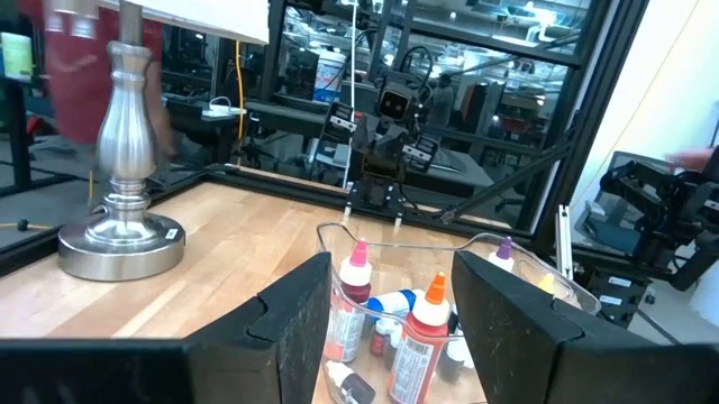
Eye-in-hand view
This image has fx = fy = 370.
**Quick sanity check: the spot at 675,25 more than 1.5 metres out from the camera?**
yes

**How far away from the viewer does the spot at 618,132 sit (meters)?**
3.35 metres

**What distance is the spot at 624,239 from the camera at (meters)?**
3.01 metres

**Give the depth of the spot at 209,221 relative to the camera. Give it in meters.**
0.59 metres

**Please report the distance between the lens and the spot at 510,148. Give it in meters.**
3.63 metres

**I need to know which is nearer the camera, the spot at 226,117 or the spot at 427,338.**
the spot at 427,338

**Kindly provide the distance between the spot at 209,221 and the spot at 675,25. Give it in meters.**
4.19 metres

